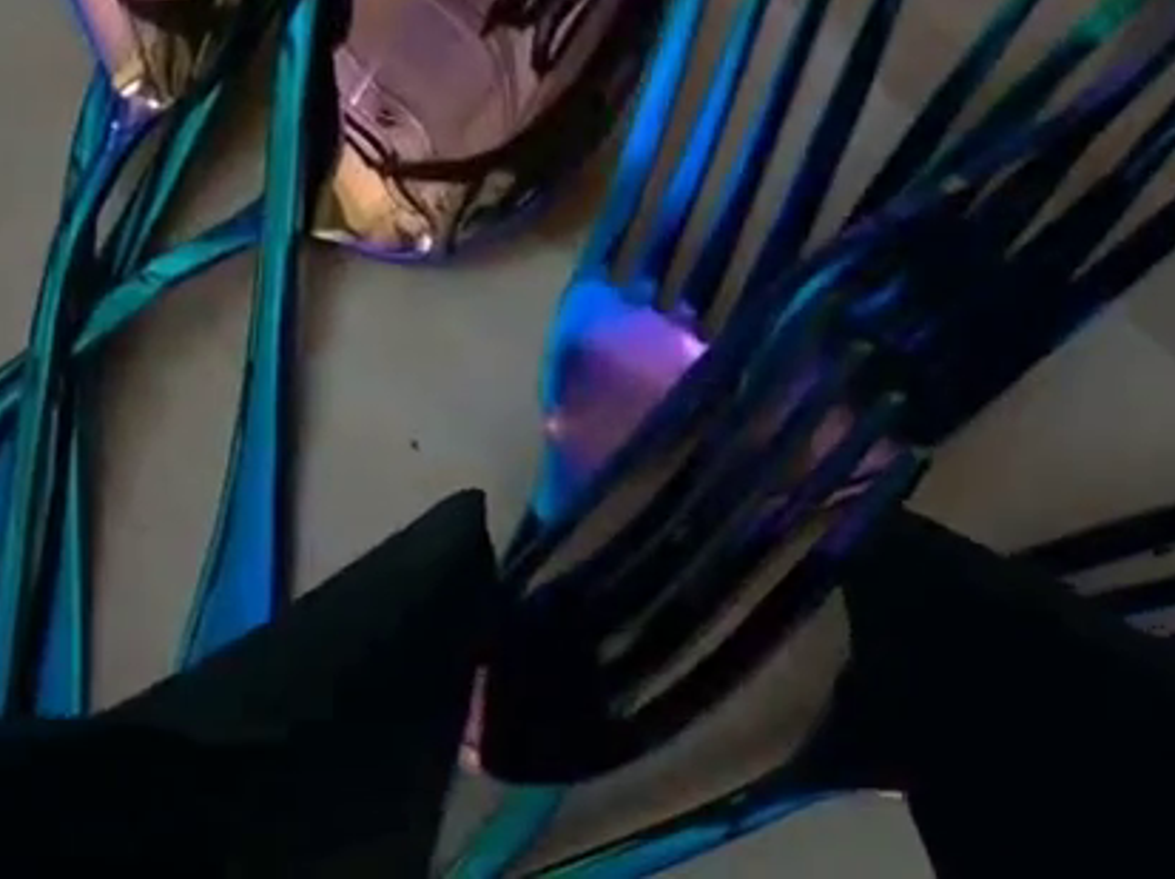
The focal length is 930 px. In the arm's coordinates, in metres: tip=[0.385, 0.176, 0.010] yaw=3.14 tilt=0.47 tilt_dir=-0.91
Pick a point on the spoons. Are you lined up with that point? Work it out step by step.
Spoons: at (479, 27)
Going straight down, the gripper lands at: (655, 527)
Error right in the image ≈ -0.020 m
Error up in the image ≈ 0.060 m
Image right, in the arm's axes = (cos(yaw), sin(yaw)) = (cos(3.14), sin(3.14)) = (-1.000, 0.002)
Image up, in the arm's axes = (-sin(yaw), cos(yaw)) = (-0.002, -1.000)
Move = error right · image right + error up · image up = -0.020 · (-1.000, 0.002) + 0.060 · (-0.002, -1.000) = (0.020, -0.060) m
Goal = tip + move = (0.385, 0.176) + (0.020, -0.060) = (0.405, 0.116) m
Length of the move = √(0.020² + (-0.060)²) = 0.063 m
Lined up (within 0.02 m)? 0.063 ≥ 0.02, so no
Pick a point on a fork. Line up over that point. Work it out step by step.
Fork: at (846, 396)
Going straight down, the gripper lands at: (655, 527)
Error right in the image ≈ 0.022 m
Error up in the image ≈ 0.016 m
Image right, in the arm's axes = (cos(yaw), sin(yaw)) = (cos(3.14), sin(3.14)) = (-1.000, 0.002)
Image up, in the arm's axes = (-sin(yaw), cos(yaw)) = (-0.002, -1.000)
Move = error right · image right + error up · image up = 0.022 · (-1.000, 0.002) + 0.016 · (-0.002, -1.000) = (-0.022, -0.016) m
Goal = tip + move = (0.385, 0.176) + (-0.022, -0.016) = (0.363, 0.160) m
Length of the move = √((-0.022)² + (-0.016)²) = 0.027 m
Lined up before the move (within 0.02 m)? 0.027 ≥ 0.02, so no
